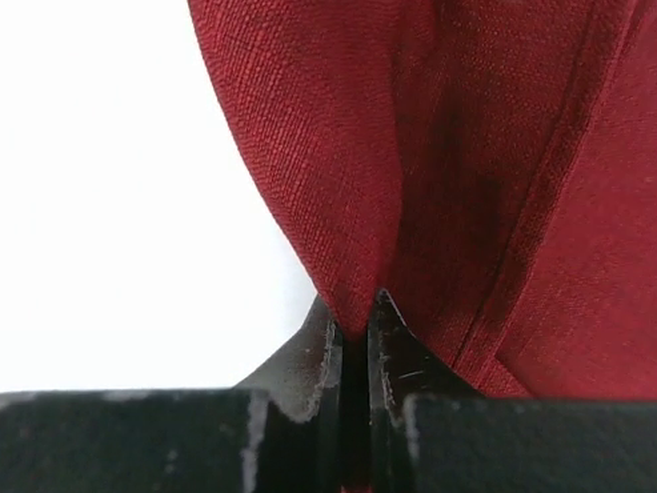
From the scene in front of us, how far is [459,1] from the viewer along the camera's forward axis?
0.135 meters

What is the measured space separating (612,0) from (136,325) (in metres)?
0.164

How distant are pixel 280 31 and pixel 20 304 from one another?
12.3 cm

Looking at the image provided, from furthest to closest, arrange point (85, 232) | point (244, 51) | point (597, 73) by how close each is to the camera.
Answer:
point (85, 232)
point (597, 73)
point (244, 51)

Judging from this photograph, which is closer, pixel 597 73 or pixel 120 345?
pixel 597 73

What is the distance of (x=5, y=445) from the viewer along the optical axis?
0.112 ft

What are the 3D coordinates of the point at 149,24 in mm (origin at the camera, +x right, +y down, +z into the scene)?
(-50, -62, 147)

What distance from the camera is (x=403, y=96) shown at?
0.474 ft

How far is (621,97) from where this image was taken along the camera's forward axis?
14.6 cm

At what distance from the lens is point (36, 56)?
14.9 cm

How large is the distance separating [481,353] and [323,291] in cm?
6.4

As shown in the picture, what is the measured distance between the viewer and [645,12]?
0.461 ft

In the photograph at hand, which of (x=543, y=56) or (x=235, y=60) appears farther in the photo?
(x=543, y=56)

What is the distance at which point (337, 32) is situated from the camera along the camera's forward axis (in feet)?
0.357

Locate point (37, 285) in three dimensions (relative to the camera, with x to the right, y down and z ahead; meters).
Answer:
(-0.088, 0.012, 0.164)

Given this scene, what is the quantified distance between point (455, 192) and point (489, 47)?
0.041m

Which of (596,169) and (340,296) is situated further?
(596,169)

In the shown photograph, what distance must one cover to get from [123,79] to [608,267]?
15.6 centimetres

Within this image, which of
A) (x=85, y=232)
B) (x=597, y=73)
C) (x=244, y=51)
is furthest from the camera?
(x=85, y=232)

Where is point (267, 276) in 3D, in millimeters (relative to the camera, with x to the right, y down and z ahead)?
(-19, 9, 162)

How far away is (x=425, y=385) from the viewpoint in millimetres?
79

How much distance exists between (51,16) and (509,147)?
132 millimetres

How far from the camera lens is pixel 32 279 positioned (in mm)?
163
